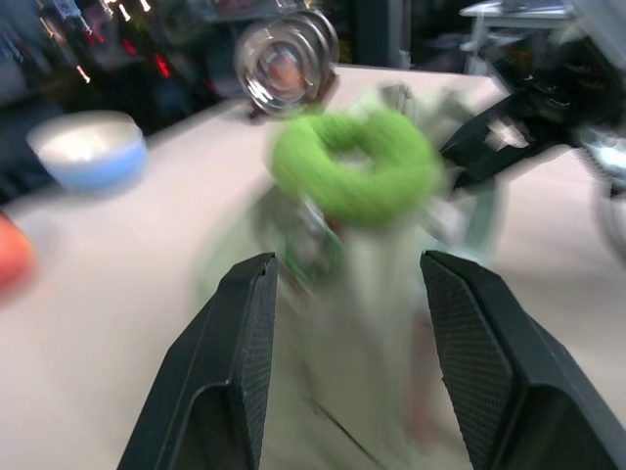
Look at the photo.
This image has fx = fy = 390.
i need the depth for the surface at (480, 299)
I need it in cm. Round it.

7 cm

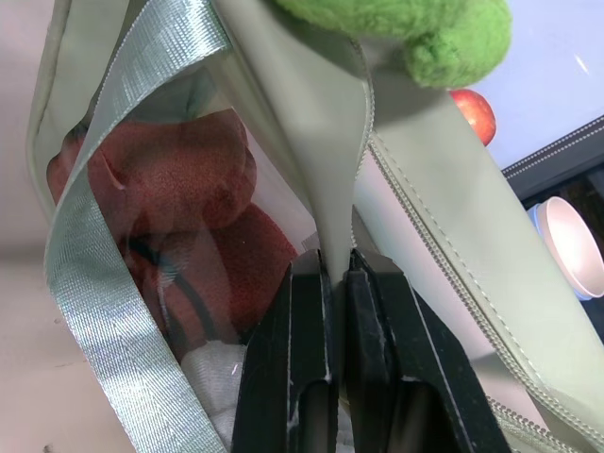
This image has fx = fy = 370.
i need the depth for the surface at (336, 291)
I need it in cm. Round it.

8 cm

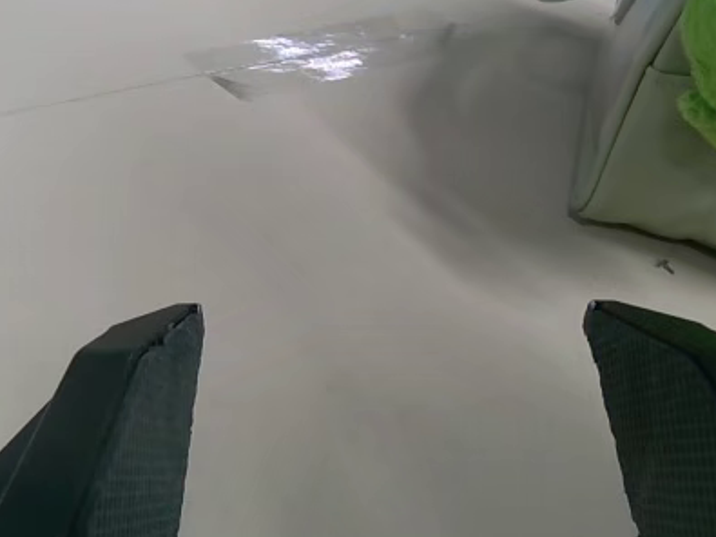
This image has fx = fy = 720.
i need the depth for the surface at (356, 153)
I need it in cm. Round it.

30 cm

